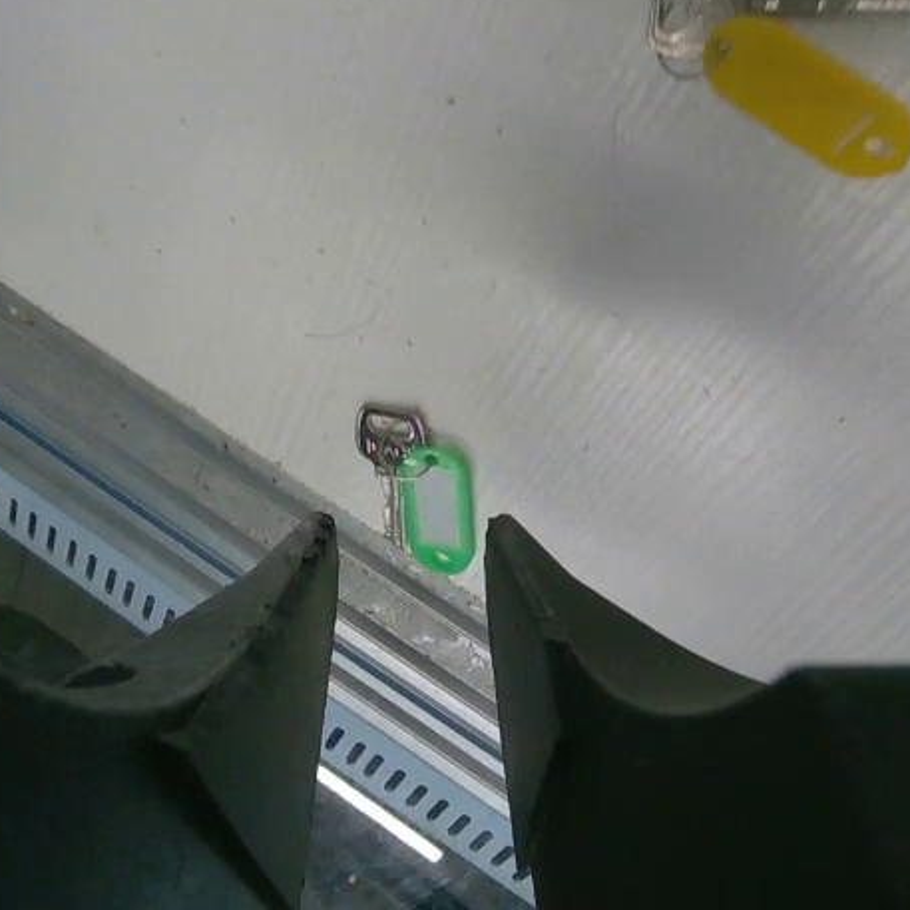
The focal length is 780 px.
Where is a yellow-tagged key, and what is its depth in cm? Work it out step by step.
Location: (829, 112)
Endpoints: (714, 36), (907, 162)
Size in the image = √((907 − 714)² + (162 − 36)²) = 230 px
Physical size ≈ 4.9 cm
Distance = focal length × physical size / size in the image = 780 × 4.9 / 230 = 16.6 cm
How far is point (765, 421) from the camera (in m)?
0.203
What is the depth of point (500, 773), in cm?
30.2
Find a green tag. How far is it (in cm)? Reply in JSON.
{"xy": [437, 480], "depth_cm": 24.8}
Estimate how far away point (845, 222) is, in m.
0.177
